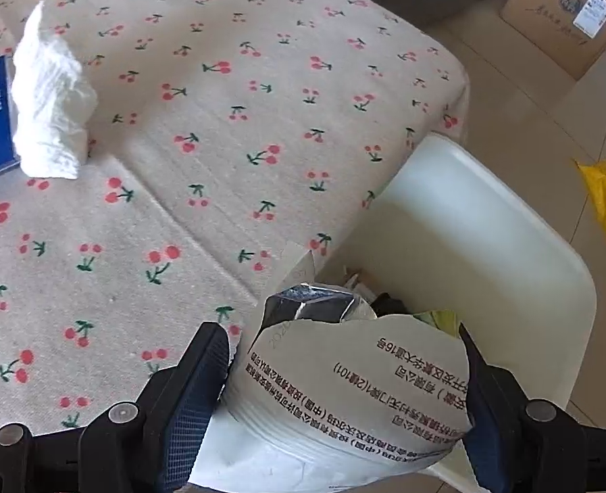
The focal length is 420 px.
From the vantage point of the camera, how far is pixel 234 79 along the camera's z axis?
0.757ft

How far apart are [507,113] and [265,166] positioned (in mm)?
820

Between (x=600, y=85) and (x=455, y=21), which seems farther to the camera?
(x=600, y=85)

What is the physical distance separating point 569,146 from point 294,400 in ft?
3.396

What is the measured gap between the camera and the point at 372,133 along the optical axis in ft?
0.754

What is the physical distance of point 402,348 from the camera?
3.98 inches

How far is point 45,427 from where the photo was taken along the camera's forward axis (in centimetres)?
12.6

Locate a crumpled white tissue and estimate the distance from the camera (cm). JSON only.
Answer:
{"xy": [47, 99], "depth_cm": 14.3}

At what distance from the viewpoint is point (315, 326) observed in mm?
105

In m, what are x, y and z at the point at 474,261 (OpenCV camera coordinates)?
(0.167, 0.016, 0.380)

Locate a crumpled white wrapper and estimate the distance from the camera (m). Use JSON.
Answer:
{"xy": [348, 397], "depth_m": 0.089}

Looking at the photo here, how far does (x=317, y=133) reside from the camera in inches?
8.75

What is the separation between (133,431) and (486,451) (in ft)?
0.236

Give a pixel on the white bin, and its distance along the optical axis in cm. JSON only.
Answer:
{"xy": [483, 228], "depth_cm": 34.9}

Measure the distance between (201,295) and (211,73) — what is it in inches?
5.50

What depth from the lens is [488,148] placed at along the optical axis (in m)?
0.737

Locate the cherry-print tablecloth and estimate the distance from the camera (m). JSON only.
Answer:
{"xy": [213, 106], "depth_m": 0.216}

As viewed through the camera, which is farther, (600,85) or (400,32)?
(600,85)

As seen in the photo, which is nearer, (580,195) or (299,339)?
(299,339)

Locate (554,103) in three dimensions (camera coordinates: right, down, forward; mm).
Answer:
(681, -385, 925)

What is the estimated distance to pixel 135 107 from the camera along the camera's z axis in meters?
0.205
